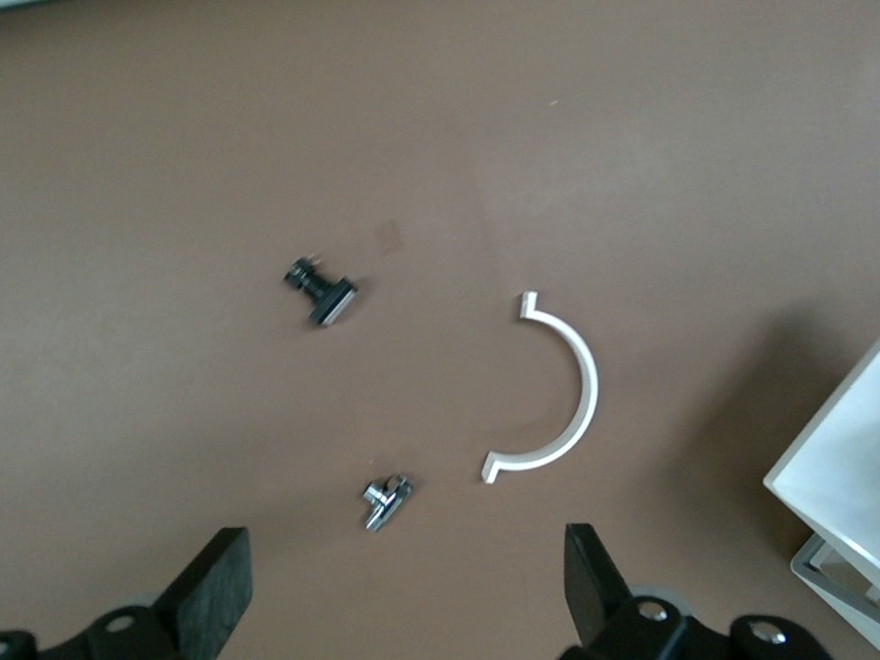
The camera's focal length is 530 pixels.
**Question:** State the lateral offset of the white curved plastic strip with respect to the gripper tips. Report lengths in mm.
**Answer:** That's 65mm right.

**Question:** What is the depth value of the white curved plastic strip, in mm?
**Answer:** Roughly 530mm.

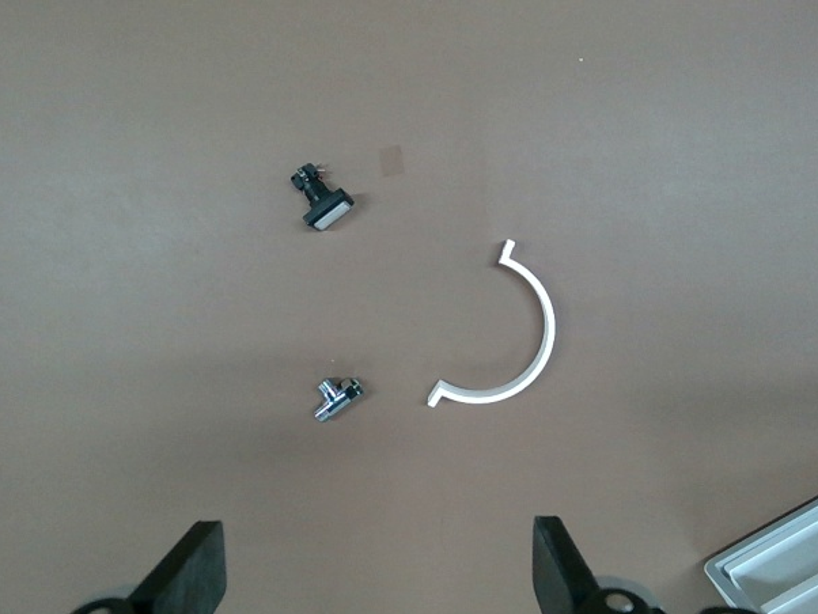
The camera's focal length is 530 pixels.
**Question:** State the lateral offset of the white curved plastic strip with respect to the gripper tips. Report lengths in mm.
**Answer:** That's 42mm right.

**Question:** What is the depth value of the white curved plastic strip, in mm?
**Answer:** Roughly 565mm.

